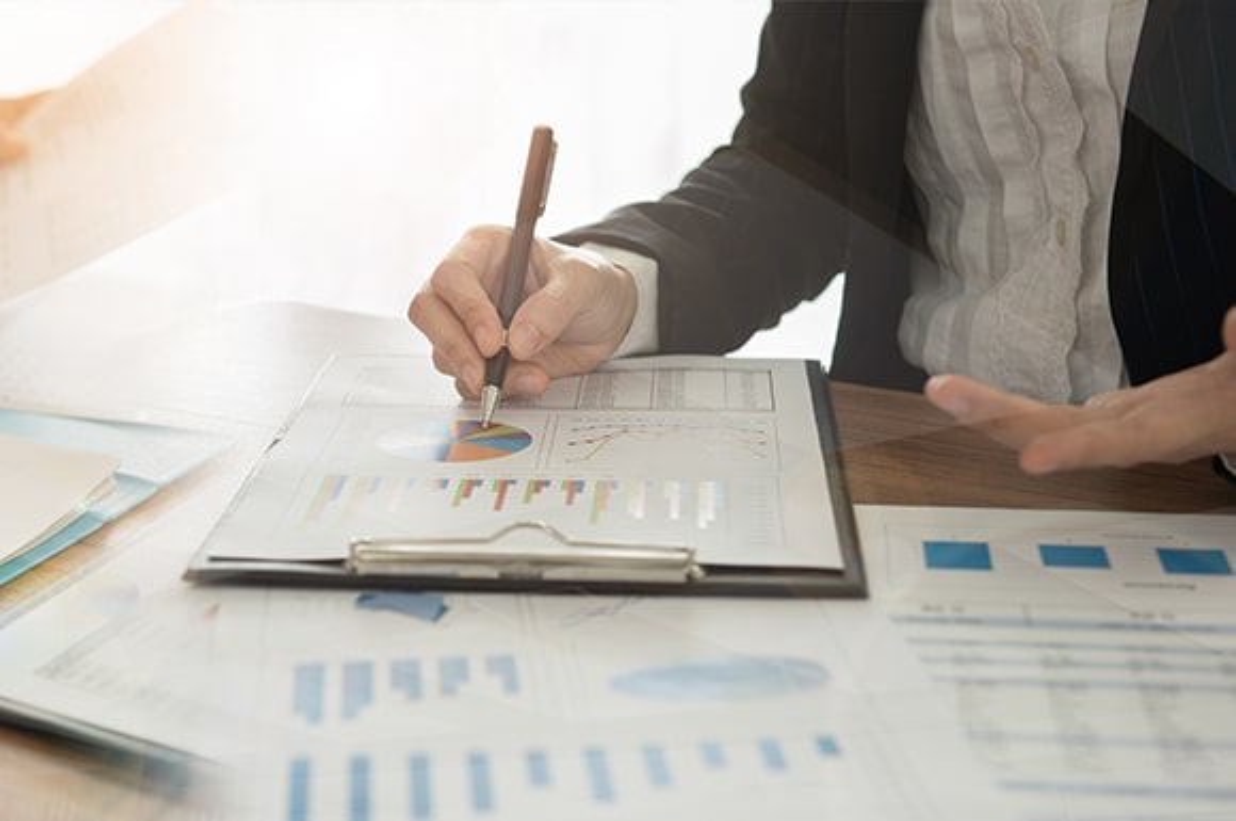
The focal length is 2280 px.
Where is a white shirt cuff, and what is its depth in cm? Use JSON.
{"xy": [644, 299], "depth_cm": 100.0}
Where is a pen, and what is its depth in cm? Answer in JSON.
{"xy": [518, 259], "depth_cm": 93.4}
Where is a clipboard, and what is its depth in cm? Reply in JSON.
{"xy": [555, 485], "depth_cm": 80.2}
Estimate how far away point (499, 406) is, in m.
0.894
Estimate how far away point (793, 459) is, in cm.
83.2
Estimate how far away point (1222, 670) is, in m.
0.696
